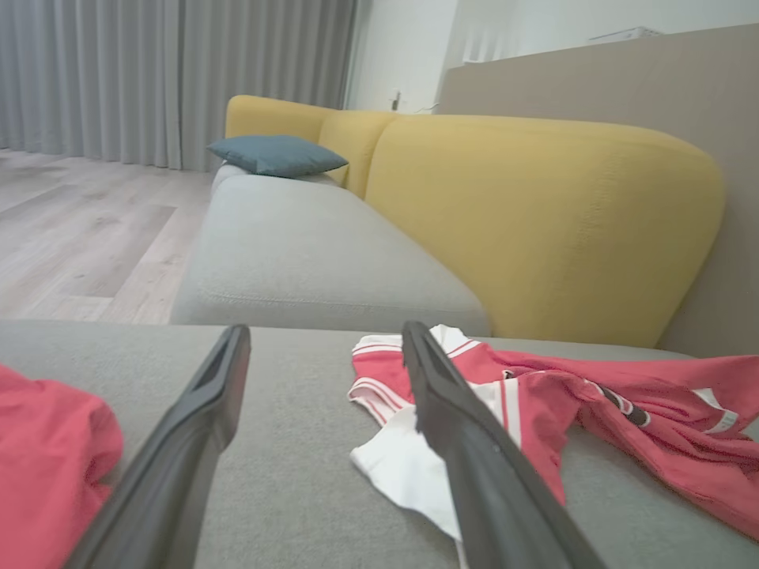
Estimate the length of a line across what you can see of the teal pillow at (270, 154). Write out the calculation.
Actual size ≈ 64.5 cm
Endpoints: (208, 149), (347, 162)
Size in the image = sqrt((347 - 208)^2 + (162 - 149)^2) = 140 px
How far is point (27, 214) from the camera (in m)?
1.76
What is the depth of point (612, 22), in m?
1.19
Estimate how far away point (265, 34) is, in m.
3.12
